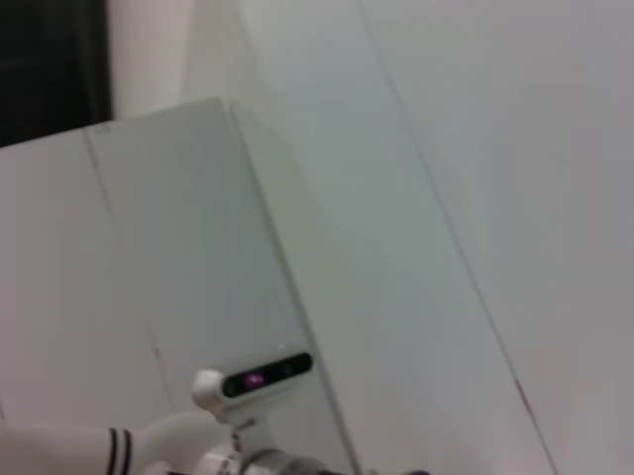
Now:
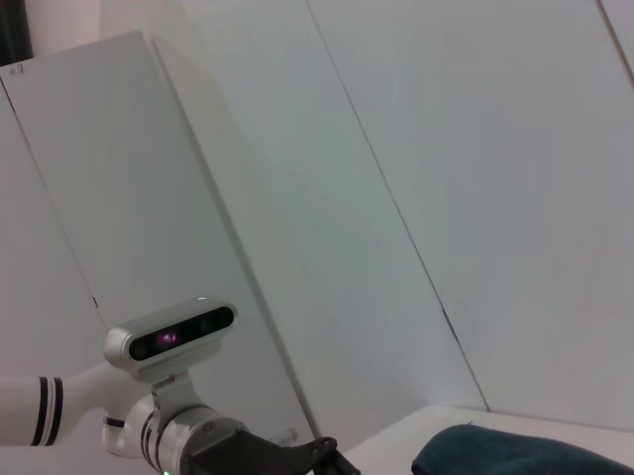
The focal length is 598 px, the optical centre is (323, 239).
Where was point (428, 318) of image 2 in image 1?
[499, 388]
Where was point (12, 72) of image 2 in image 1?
[98, 132]
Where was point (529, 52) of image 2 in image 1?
[615, 119]
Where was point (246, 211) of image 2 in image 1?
[309, 270]
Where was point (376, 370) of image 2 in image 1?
[440, 442]
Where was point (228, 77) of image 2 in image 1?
[300, 140]
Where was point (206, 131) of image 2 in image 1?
[274, 191]
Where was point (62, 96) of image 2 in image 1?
[142, 156]
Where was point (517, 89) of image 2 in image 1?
[602, 155]
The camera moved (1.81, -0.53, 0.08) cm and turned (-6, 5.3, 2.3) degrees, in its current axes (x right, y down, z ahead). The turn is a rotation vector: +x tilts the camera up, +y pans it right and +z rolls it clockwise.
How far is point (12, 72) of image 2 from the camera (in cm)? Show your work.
In image 1: (98, 132)
Lens distortion: small
With the camera's turn undone = (98, 132) rotated by (6, -5.3, -2.3) degrees = (20, 71)
Disparity in x = 20 − 12 = 8 px, too small to triangulate
Depth by eye ≈ 161.5 cm
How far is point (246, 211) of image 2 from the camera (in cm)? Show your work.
In image 1: (309, 270)
Lens distortion: small
With the camera's turn undone = (309, 270) rotated by (6, -5.3, -2.3) degrees = (253, 209)
Disparity in x = 253 − 246 = 7 px, too small to triangulate
Depth by eye ≈ 140.6 cm
